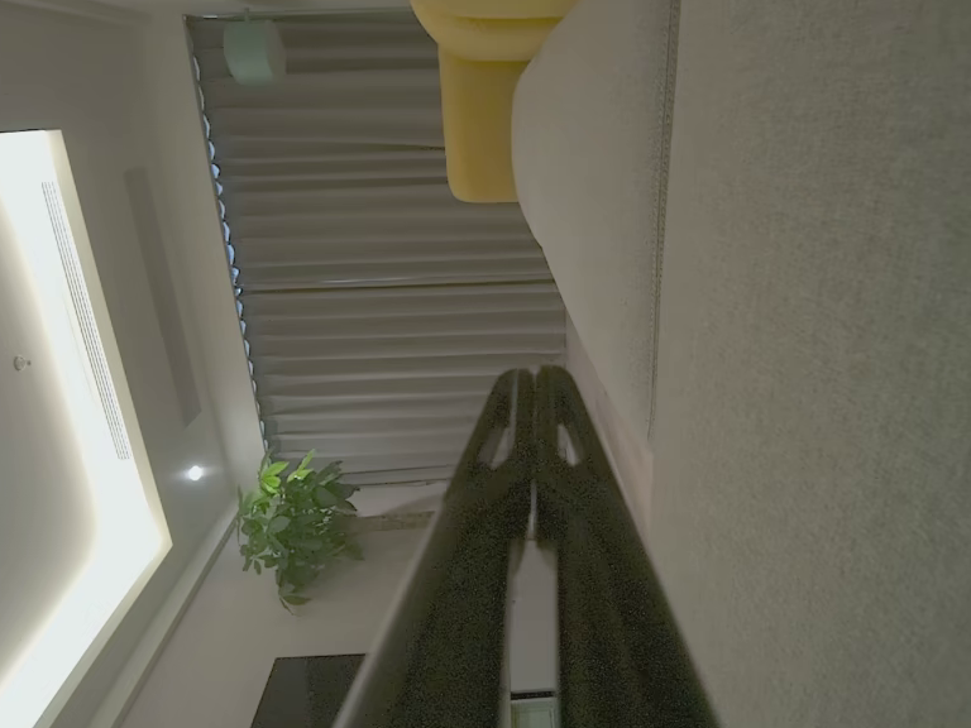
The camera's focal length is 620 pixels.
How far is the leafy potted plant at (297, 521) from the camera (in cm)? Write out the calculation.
Real size ≈ 75.5 cm
Edge pixels: (291, 462), (305, 599)
Apparent size = √((305 - 291)² + (599 - 462)²) = 138 px
Depth = focal length · real size / apparent size = 620 · 75.5 / 138 = 339.2 cm
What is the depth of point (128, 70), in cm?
326.2
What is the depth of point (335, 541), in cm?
351.6
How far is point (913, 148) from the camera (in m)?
0.162
